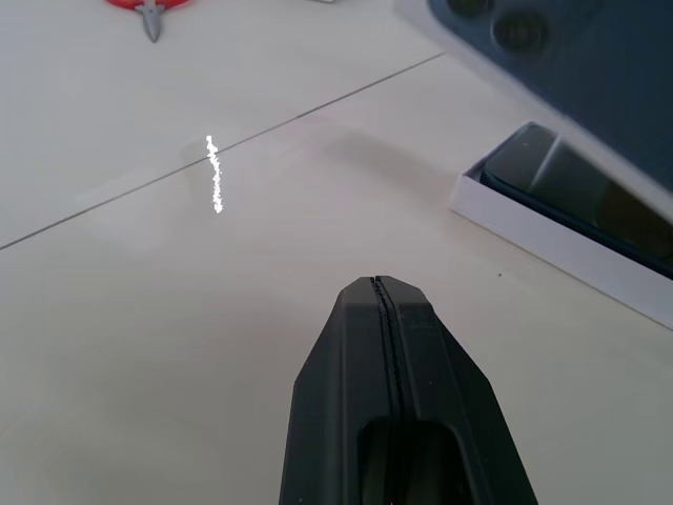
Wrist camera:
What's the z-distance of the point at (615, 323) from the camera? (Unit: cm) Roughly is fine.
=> Maybe 16 centimeters.
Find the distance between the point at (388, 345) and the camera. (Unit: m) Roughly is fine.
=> The depth is 0.07 meters.
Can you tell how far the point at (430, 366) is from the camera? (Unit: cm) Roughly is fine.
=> Looks like 7 centimeters.
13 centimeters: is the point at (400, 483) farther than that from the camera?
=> no
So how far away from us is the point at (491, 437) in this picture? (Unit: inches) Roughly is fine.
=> 2 inches or so.
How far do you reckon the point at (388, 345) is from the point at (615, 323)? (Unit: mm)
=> I get 135 millimeters.
